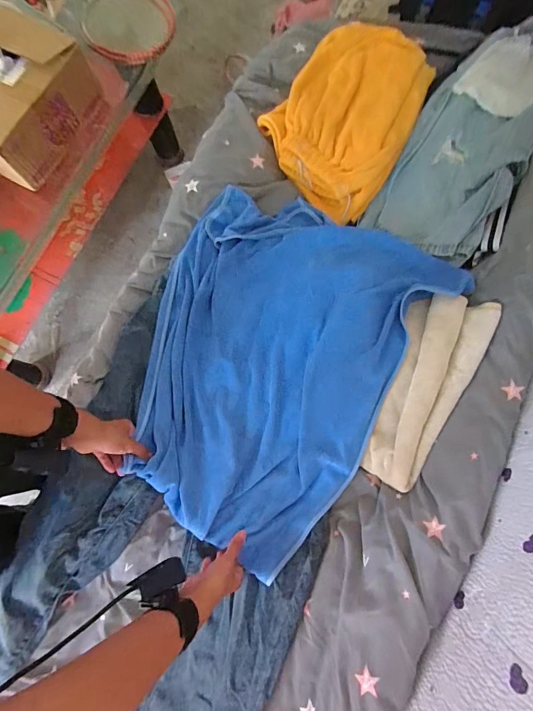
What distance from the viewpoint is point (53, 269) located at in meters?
1.03

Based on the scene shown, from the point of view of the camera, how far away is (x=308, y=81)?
74.3 cm

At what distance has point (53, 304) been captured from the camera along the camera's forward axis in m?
1.21

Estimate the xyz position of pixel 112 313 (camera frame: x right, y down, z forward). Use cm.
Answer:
(-28.6, -7.6, 68.2)

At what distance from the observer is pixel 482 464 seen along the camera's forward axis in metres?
0.50

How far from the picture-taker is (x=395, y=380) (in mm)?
605

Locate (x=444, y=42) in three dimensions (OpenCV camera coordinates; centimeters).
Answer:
(37.4, -65.5, 77.8)

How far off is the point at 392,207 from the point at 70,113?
713 mm

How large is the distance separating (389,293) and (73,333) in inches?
41.07

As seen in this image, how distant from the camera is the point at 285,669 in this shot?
1.722 feet

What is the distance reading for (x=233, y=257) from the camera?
69.1 centimetres

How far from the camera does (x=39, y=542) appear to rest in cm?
57.9

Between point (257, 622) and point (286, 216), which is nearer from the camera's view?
point (257, 622)

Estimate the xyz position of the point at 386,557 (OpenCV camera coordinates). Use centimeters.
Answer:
(17.3, 29.3, 50.1)

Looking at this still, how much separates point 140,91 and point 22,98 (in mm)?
389

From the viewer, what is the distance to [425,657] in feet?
1.49

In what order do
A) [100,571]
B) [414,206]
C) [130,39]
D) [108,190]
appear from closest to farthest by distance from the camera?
[100,571] < [414,206] < [130,39] < [108,190]

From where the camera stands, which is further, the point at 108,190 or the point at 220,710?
the point at 108,190

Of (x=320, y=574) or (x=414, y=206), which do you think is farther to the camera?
(x=414, y=206)

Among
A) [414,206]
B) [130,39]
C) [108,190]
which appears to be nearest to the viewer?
[414,206]

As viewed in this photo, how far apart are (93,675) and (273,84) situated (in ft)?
3.45

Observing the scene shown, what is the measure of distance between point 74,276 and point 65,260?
0.23 meters

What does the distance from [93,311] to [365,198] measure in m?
0.93
